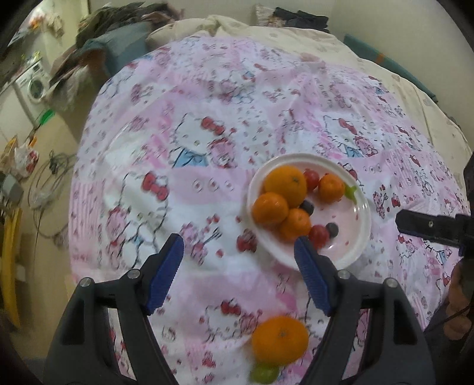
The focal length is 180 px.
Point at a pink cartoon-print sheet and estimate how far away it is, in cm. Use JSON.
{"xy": [180, 130], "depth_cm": 30.4}
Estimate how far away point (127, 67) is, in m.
0.288
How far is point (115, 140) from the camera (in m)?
0.264
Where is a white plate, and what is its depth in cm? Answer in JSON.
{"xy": [346, 248], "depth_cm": 22.0}
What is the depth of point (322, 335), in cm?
15.7
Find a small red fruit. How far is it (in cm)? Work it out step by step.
Position in the image: (311, 177)
Edges: (310, 169), (314, 189)
Apparent size = sqrt((314 - 310)**2 + (189 - 169)**2) = 20 px
True size ~ 3.2 cm
Distance from the camera = focal length * true size / apparent size = 180 * 3.2 / 20 = 28.8 cm
